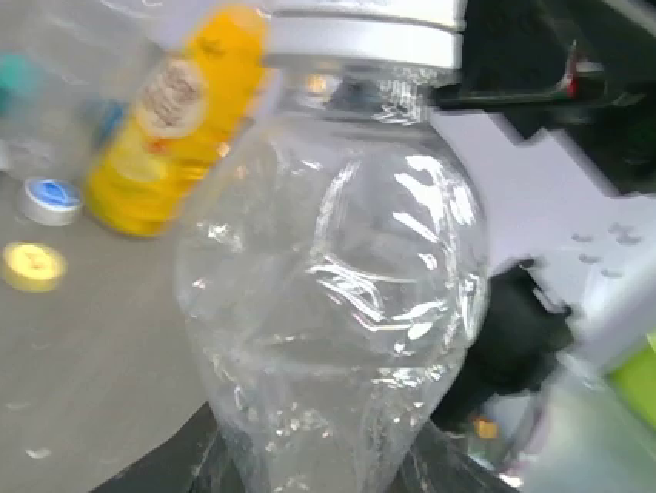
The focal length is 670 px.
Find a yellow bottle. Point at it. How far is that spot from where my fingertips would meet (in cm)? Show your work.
Where the fingertips would meet: pixel (305, 398), depth ≈ 14.9 cm
Yellow bottle: pixel (191, 105), depth ≈ 42.2 cm
Ahead = object depth - fingertip depth = 42.2 - 14.9 = 27.3 cm
Right of the fingertips ≈ -7.8 cm
Down from the fingertips ≈ -15.2 cm
Total distance = sqrt(ahead^2 + right^2 + down^2) = sqrt(27.3^2 + (-7.8)^2 + (-15.2)^2) = 32.2 cm
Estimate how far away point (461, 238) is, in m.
0.102
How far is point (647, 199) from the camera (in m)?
0.477
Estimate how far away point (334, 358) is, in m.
0.097
